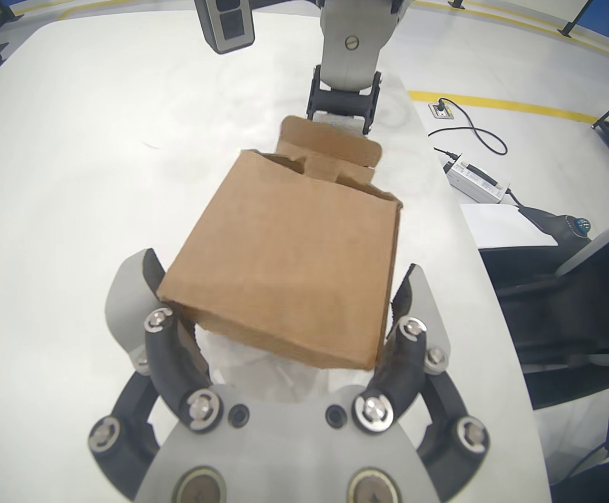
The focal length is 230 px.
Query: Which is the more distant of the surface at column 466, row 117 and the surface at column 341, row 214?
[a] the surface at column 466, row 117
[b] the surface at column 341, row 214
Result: [a]
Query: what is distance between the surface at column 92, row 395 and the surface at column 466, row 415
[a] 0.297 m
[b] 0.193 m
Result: [b]
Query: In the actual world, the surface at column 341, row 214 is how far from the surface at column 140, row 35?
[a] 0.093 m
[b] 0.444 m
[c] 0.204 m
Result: [b]
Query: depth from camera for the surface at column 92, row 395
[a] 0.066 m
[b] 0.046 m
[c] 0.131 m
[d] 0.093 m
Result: [c]
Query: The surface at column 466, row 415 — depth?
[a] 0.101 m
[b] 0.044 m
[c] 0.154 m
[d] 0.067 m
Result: [d]
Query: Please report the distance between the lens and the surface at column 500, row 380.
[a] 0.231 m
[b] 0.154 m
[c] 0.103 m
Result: [b]
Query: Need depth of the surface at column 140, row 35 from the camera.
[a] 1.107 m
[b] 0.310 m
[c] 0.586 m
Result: [b]
